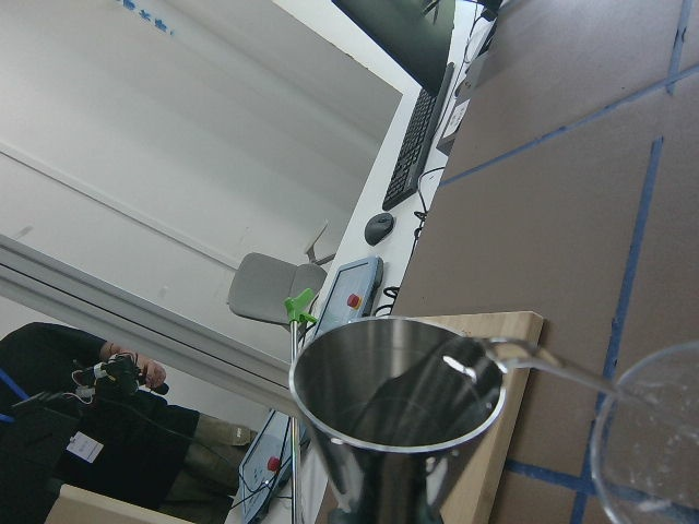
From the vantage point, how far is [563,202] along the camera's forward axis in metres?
0.551

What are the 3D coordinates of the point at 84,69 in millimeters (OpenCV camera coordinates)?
(-1281, -945, 2445)

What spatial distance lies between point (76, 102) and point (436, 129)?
194.5 cm

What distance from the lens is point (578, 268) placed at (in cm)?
48.5

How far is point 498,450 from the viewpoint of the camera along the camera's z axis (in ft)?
1.476

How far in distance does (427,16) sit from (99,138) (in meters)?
1.949

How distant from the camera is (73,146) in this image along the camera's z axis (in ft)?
7.814

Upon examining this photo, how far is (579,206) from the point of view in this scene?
52.4cm

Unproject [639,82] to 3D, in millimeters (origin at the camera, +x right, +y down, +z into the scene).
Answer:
(305, -192, 533)

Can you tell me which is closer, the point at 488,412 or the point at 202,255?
the point at 488,412

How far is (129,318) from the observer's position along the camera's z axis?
0.603m

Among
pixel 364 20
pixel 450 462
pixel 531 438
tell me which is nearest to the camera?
pixel 450 462

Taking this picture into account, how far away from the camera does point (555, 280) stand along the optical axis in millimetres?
505

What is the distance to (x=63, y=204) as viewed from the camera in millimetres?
2332

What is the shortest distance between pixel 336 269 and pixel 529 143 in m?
0.822

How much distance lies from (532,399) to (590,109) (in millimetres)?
344

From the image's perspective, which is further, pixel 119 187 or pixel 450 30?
pixel 119 187

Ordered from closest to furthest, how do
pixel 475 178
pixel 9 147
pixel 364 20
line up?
1. pixel 475 178
2. pixel 364 20
3. pixel 9 147

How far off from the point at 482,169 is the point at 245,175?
2.131 metres

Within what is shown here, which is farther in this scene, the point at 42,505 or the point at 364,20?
the point at 42,505

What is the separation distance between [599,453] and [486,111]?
0.745 metres

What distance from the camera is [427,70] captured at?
96.5cm

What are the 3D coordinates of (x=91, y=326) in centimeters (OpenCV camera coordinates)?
(-30.1, 7.2, 58.9)
